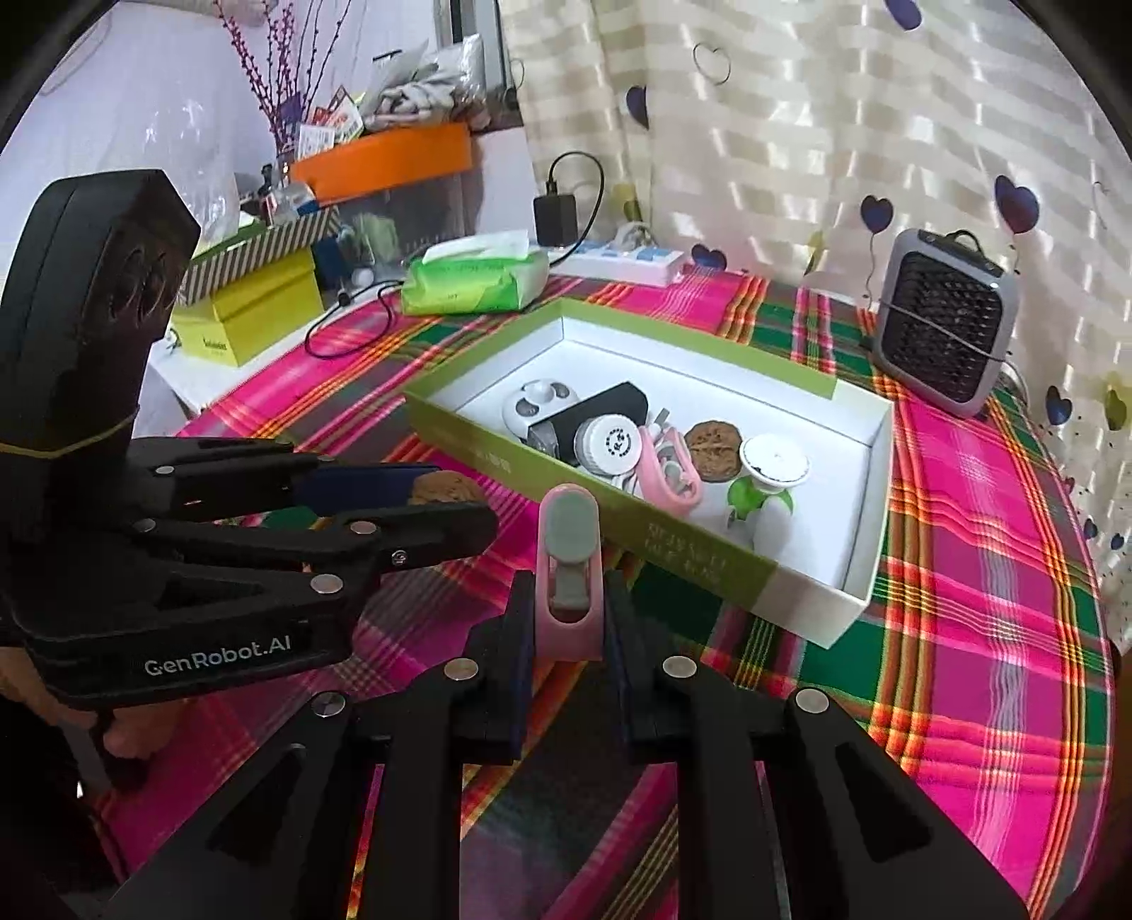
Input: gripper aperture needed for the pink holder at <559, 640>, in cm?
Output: 1.7 cm
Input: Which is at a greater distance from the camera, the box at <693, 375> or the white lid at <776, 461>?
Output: the box
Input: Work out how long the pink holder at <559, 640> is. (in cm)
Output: 4.9 cm
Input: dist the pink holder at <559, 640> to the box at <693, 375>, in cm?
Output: 21.8 cm
